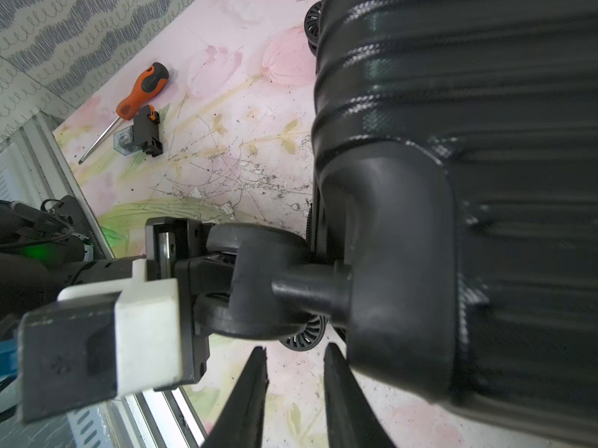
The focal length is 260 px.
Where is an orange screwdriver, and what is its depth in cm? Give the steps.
Pixel: (151, 80)
Edge pixels: (79, 163), (164, 66)
Size in pixels = √((164 - 79)² + (163 - 66)²) = 129 px
True size ≈ 20.0 cm
Distance from the camera = focal length × true size / size in pixels = 260 × 20.0 / 129 = 40.3 cm
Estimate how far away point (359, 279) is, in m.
0.083
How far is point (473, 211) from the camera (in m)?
0.072
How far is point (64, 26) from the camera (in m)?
0.422
